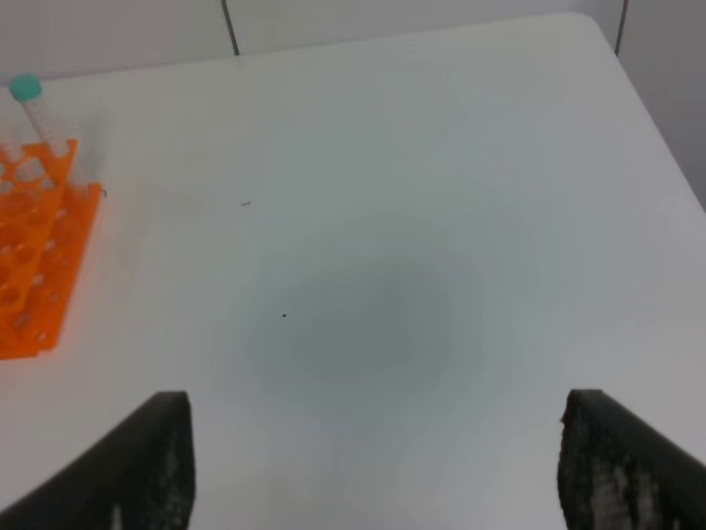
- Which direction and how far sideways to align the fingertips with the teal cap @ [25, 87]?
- 229 millimeters to the left
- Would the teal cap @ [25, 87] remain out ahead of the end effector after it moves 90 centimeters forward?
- no
